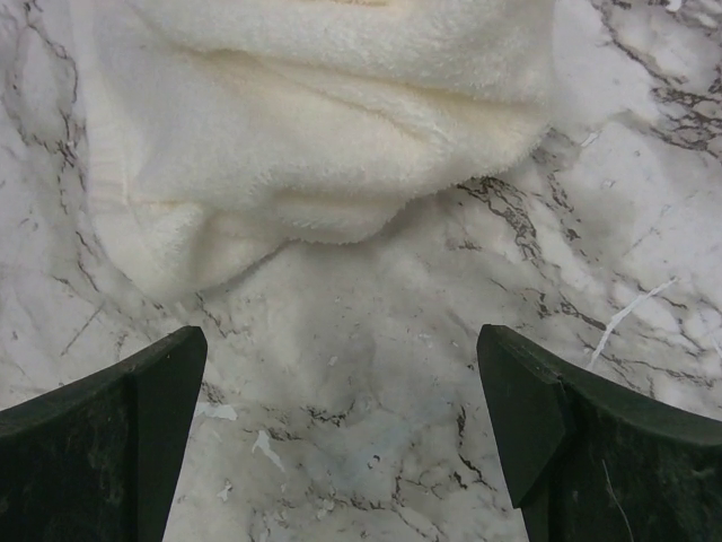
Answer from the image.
distance camera pixel 183,94
(Unit: centimeters) Answer: 18.1 cm
What distance separates pixel 662,90 from the camera (centimeters)? Answer: 16.9 cm
How long would a straight line from pixel 153,499 to pixel 662,90 be (centimeters)? Answer: 20.0 cm
Please determine whether pixel 147,155 is closer to the camera than pixel 182,402. (yes/no) Answer: no
